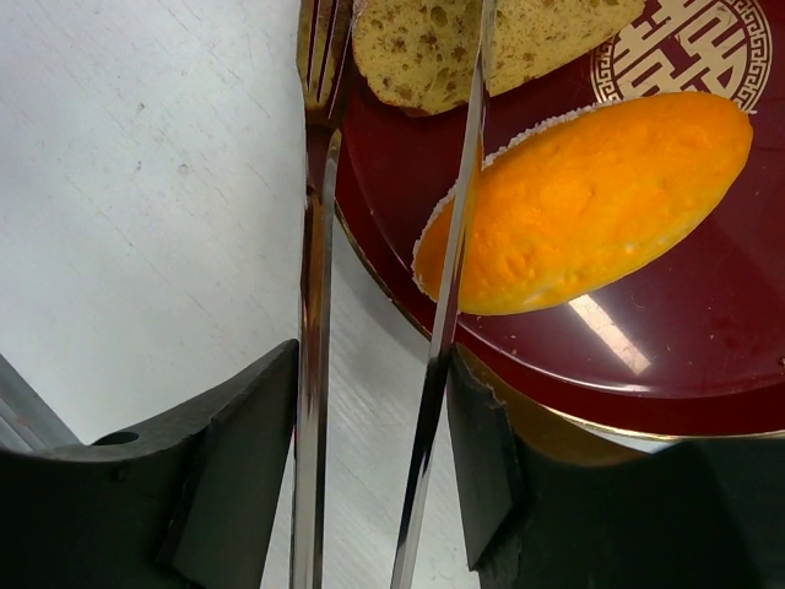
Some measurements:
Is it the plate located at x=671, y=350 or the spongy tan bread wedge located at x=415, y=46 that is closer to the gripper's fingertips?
The spongy tan bread wedge
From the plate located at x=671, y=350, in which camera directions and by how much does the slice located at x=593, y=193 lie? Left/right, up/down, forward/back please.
5.6 cm left; 5.5 cm up; 5.3 cm back
